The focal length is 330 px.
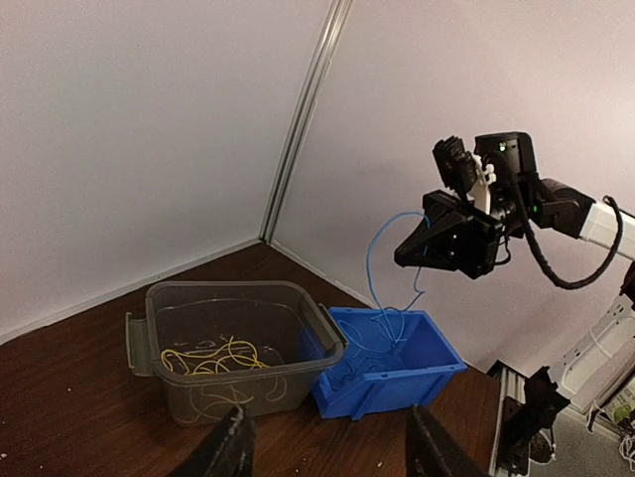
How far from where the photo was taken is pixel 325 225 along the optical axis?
86.2cm

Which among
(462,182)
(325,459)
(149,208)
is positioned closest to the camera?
(462,182)

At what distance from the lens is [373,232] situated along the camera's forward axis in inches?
31.63

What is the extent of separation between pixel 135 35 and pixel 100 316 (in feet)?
1.465

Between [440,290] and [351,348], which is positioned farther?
[440,290]

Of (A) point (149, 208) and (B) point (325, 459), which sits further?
(A) point (149, 208)

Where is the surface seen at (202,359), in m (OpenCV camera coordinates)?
(-0.192, 0.172, 0.479)

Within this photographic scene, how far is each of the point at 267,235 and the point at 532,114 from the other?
2.423 ft

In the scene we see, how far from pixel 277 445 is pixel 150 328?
229mm

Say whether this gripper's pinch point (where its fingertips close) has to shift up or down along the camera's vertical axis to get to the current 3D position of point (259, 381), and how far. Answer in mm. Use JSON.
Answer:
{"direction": "down", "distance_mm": 102}

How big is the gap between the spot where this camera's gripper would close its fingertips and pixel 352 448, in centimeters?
41.2

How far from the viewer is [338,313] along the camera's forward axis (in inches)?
20.88

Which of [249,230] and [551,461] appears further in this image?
[249,230]

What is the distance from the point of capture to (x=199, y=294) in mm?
448

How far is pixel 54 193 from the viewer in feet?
1.201

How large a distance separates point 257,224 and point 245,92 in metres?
0.378

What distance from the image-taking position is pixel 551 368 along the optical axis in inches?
18.62

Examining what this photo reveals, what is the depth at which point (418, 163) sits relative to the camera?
0.710 meters

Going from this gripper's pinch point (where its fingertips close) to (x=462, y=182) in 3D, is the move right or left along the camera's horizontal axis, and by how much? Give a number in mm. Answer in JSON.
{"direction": "right", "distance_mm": 133}

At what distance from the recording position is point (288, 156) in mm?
843

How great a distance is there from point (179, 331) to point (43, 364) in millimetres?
226

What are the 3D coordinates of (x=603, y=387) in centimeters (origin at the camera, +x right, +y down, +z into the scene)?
(69.1, 34.3, 58.4)

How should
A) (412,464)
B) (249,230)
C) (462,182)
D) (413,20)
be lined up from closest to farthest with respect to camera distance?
(412,464), (462,182), (413,20), (249,230)

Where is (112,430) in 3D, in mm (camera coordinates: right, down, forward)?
(-270, 230, 321)

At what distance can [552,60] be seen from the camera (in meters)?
0.506

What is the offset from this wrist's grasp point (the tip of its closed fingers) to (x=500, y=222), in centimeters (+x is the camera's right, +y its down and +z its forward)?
(17.8, -8.0, 21.8)

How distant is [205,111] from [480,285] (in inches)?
26.91
